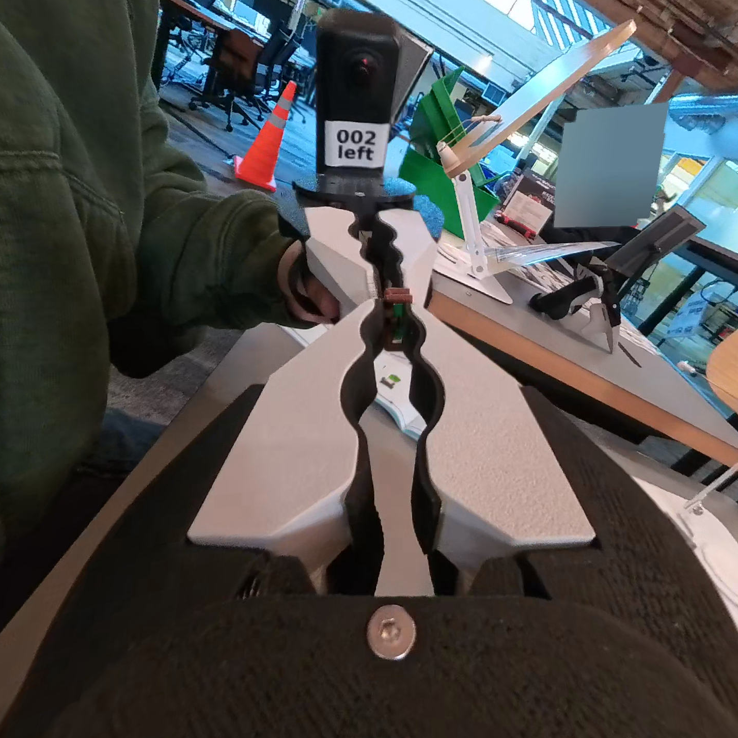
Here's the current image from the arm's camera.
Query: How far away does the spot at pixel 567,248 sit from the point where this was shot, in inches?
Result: Approximately 24.0 in.
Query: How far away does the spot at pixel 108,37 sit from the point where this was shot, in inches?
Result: Approximately 8.6 in.
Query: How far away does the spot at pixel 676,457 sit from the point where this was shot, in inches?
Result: Approximately 84.6 in.
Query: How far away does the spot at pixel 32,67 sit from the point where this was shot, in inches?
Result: Approximately 6.8 in.
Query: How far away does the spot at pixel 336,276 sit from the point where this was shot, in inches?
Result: Approximately 6.8 in.
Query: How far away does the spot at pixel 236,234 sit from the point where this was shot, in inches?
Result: Approximately 11.8 in.
